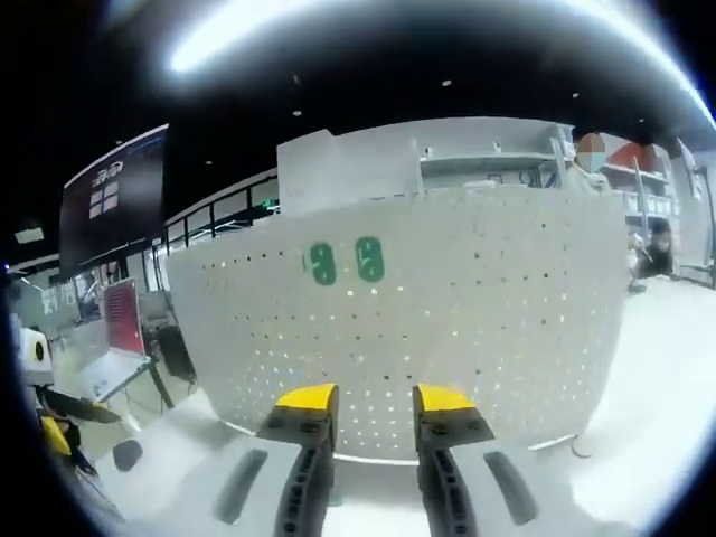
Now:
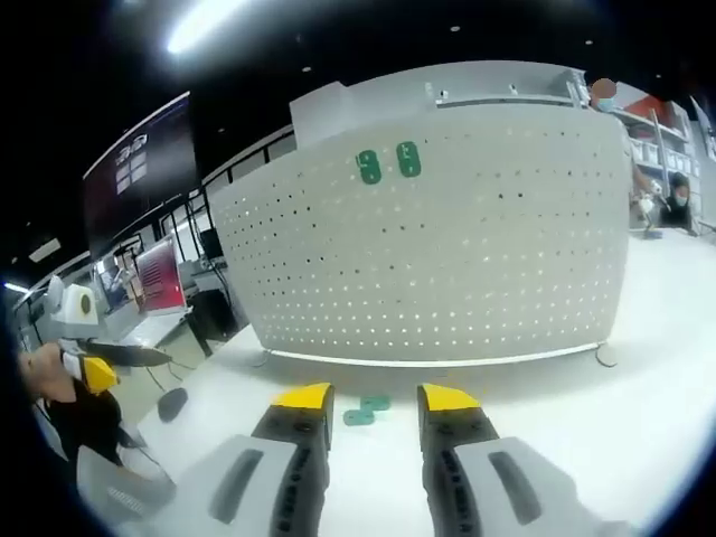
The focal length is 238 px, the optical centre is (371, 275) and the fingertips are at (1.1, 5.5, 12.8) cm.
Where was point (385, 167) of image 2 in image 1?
[341, 266]
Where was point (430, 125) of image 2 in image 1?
[395, 218]
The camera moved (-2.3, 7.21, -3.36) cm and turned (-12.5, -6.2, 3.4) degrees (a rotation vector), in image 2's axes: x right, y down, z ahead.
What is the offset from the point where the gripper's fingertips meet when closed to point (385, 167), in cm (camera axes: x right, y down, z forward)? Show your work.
Match in image 1: (341, 266)
Lens distortion: too large to triangulate
Estimated depth ≈ 27.1 cm
Right of the camera ≈ 1.7 cm
Down from the camera ≈ -13.3 cm
Offset = (right, down, depth) - fingertips = (1.7, -13.3, 27.1) - (1.1, 5.5, 12.8) = (0.6, -18.8, 14.3) cm
Between the fingers? no
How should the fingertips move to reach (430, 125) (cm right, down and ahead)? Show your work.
Match in image 1: (395, 218)
Lens distortion: too large to triangulate
Estimated depth ≈ 23.5 cm
Right of the camera ≈ 6.9 cm
Down from the camera ≈ -17.7 cm
Offset = (right, down, depth) - fingertips = (6.9, -17.7, 23.5) - (1.1, 5.5, 12.8) = (5.8, -23.2, 10.7) cm
Between the fingers? no
